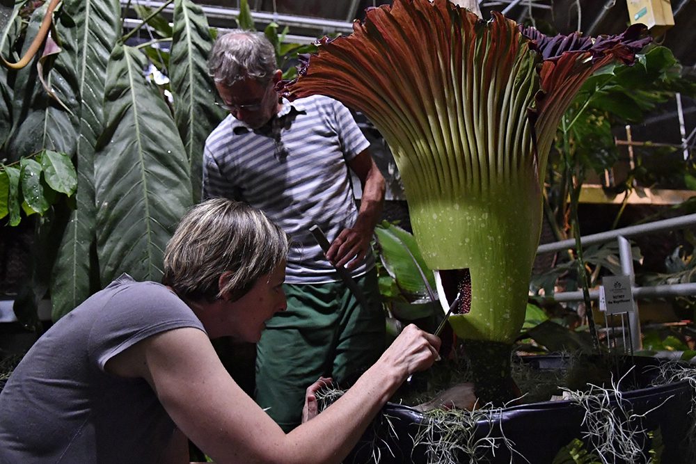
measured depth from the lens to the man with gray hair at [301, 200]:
2.3 m.
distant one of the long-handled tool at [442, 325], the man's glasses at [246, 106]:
The man's glasses.
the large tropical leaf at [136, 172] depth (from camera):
2.8 m.
